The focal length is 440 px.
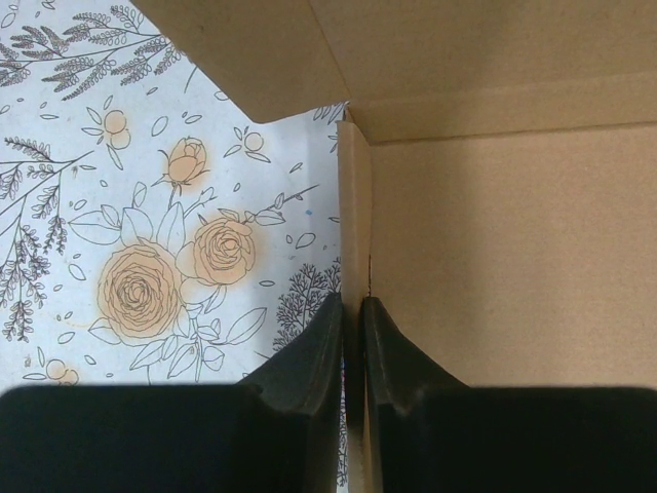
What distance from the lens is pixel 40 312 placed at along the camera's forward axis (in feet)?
0.648

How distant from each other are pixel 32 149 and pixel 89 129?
3.0cm

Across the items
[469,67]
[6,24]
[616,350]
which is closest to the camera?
[469,67]

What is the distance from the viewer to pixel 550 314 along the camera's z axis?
0.138 metres

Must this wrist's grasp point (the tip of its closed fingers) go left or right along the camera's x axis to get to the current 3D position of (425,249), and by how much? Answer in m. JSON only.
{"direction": "right", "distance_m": 0.024}

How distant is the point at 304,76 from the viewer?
11.6 centimetres

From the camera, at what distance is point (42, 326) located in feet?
0.646

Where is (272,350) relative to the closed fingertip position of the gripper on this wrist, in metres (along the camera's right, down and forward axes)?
(-0.031, 0.019, 0.020)

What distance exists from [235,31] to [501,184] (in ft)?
0.308

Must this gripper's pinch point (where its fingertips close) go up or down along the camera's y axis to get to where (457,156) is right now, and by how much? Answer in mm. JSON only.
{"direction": "up", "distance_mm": 51}

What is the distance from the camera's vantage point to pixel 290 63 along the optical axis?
11.1cm

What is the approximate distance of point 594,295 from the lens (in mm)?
134

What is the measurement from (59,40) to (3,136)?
1.93 inches

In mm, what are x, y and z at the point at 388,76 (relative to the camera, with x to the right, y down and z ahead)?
(16, -45, 116)

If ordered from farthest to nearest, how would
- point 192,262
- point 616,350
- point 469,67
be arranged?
point 192,262
point 616,350
point 469,67

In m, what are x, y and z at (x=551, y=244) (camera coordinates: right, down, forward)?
(0.073, -0.001, 0.139)

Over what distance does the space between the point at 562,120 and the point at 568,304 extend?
0.059 meters

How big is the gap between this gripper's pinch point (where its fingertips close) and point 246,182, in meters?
0.066

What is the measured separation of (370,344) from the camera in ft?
0.337

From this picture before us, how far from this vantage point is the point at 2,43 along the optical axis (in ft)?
0.687

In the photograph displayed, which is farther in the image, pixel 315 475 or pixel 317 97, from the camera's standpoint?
pixel 317 97

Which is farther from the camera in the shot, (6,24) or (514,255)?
(6,24)

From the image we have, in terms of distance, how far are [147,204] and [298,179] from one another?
6.5 centimetres

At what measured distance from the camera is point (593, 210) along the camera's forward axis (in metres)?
0.135

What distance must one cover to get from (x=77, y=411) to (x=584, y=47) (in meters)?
0.119

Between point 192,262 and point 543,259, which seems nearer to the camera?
point 543,259

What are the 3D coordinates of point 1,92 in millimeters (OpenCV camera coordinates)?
(-146, -69, 208)
